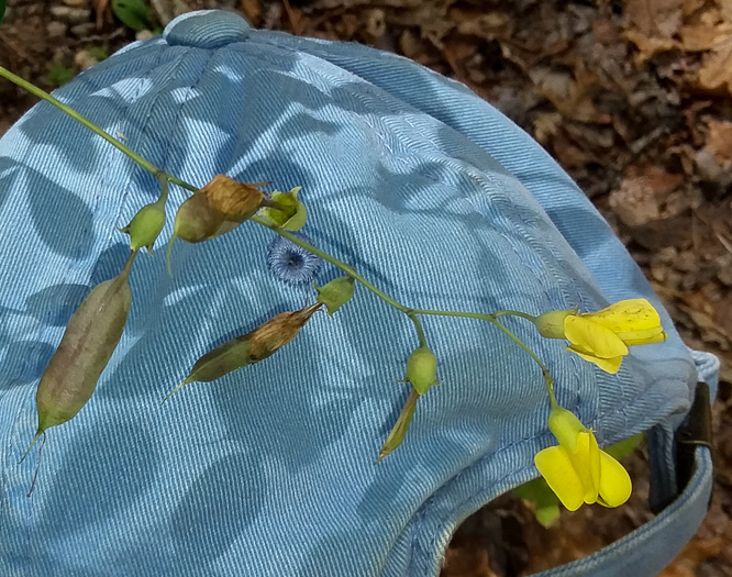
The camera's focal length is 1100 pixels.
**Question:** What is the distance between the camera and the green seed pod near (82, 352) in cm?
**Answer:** Around 16.7 centimetres

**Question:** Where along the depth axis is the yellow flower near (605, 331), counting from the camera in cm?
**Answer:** Around 17.6 centimetres

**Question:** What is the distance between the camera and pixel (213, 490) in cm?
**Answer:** Around 20.9 centimetres

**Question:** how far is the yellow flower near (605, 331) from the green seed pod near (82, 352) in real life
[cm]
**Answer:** Around 8.2 centimetres

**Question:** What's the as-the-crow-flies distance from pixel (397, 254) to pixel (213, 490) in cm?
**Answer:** Around 5.7 centimetres

